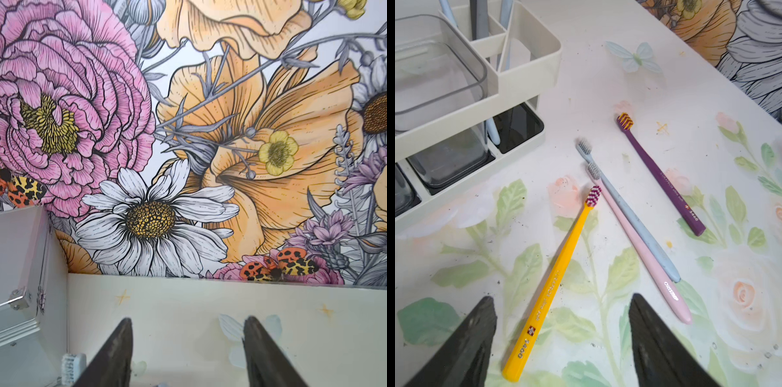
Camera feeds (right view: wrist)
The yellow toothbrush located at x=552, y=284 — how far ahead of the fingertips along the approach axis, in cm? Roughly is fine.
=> 8 centimeters
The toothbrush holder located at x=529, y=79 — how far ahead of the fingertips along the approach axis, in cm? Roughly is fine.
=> 13 centimeters
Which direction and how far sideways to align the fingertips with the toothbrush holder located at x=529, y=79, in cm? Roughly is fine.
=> Left 3 centimeters
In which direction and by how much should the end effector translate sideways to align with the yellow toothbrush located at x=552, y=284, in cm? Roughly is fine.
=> Left 1 centimeter
